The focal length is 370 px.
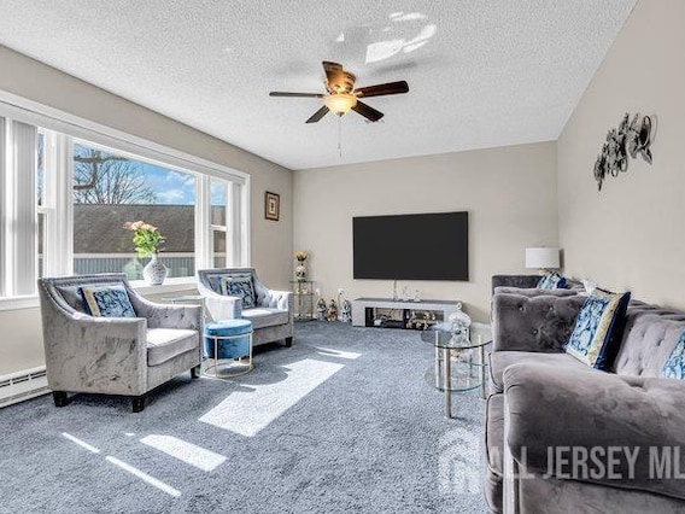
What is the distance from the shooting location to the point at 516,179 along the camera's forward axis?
4.95 meters

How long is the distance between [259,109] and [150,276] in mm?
2072

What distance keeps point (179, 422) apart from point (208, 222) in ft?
9.58

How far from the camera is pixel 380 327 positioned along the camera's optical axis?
5.35 m

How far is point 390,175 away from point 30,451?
496 cm

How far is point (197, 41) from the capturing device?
2.58 meters

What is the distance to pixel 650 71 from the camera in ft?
6.67

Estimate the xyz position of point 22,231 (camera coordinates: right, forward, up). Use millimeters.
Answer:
(-2437, 2839, 197)

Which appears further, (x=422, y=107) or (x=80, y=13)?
(x=422, y=107)

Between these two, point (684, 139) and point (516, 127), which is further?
point (516, 127)

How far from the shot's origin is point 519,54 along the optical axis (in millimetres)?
2741

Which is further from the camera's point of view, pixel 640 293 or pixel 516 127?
pixel 516 127

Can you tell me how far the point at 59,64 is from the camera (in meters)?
2.90

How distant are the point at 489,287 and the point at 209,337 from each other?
12.2 feet

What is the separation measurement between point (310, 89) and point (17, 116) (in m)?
2.25

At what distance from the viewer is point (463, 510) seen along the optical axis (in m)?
1.50

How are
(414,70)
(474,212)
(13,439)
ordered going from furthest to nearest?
(474,212)
(414,70)
(13,439)

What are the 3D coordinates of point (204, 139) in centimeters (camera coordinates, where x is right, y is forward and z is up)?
(-167, 449, 142)

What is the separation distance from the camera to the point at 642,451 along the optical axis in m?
0.72

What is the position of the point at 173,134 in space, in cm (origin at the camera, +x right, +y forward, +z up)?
(-185, 405, 134)

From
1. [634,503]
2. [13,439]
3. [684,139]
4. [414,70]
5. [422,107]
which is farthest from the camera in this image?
[422,107]

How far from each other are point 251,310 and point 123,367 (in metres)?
1.72

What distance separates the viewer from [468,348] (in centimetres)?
239
